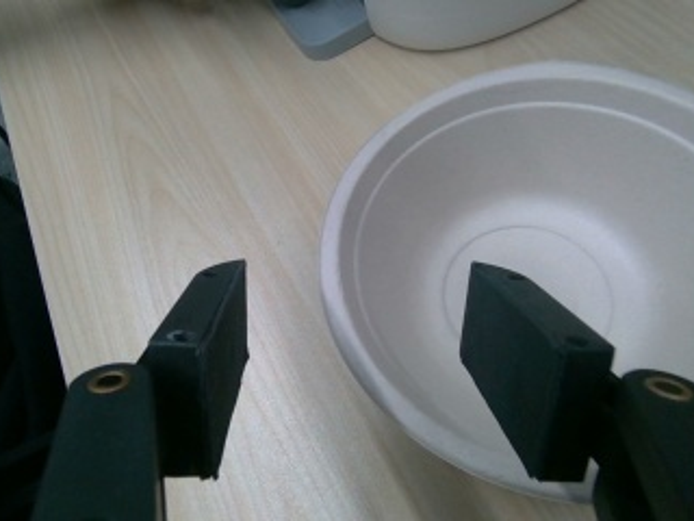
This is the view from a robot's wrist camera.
Distance, the surface at (174, 467) to the white bowl located at (567, 218)?
[A] 89 mm
[B] 298 mm
[C] 49 mm
[D] 163 mm
=> D
is the camera less than 100 mm away from the white bowl located at (567, 218)
[A] Yes
[B] No
=> B
Estimate the distance between the camera and the surface at (105, 268).
[A] 212 mm
[B] 142 mm
[C] 316 mm
=> A
What depth would a depth sensor at the camera report for the surface at (495, 179)?
[A] 42 mm
[B] 182 mm
[C] 20 mm
[D] 87 mm
=> B
So how far away from us is the surface at (174, 467) in this picture?
[A] 72 mm
[B] 154 mm
=> A
From this vantage point, how far off is the surface at (105, 344)?
[A] 195 mm
[B] 94 mm
=> A
Camera distance of the surface at (311, 459)?
[A] 163 mm
[B] 353 mm
[C] 1663 mm
[D] 766 mm
=> A
Measure the surface at (421, 239) to the surface at (311, 459), straight line.
[A] 45 mm
[B] 88 mm
[C] 174 mm
=> B
